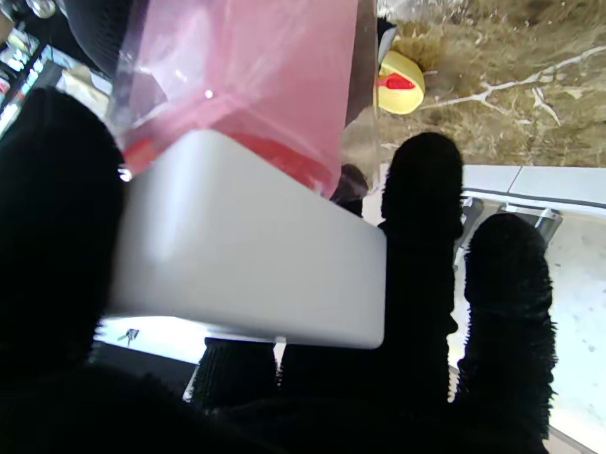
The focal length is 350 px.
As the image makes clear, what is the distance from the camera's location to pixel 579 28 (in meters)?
0.305

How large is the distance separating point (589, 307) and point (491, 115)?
302mm

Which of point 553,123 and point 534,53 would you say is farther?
point 553,123

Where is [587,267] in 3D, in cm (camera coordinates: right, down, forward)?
(42.0, 6.0, 50.6)

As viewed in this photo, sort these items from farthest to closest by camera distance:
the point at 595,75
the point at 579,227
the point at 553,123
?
the point at 579,227 → the point at 553,123 → the point at 595,75

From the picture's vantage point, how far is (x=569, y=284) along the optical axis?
0.509m

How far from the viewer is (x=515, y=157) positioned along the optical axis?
1.756 feet

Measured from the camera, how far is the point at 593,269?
0.499 meters

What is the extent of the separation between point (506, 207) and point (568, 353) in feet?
0.893

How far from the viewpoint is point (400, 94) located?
1.521 feet

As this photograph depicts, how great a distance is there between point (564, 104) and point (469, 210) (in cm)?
32.5

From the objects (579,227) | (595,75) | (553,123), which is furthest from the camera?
(579,227)

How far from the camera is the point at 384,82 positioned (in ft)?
1.520

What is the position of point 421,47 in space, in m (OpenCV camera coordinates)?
(0.140, -0.213, 0.412)

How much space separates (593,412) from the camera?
0.419 m

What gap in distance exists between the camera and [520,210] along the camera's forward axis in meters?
0.619

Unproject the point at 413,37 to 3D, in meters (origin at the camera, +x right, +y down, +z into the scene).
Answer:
(0.128, -0.220, 0.403)

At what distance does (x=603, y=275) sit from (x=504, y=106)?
0.285 meters

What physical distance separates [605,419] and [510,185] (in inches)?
15.24

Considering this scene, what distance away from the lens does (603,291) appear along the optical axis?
18.81 inches

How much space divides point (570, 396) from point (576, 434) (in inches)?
1.73

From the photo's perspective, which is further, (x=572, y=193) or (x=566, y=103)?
(x=572, y=193)

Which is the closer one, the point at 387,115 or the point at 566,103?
the point at 566,103
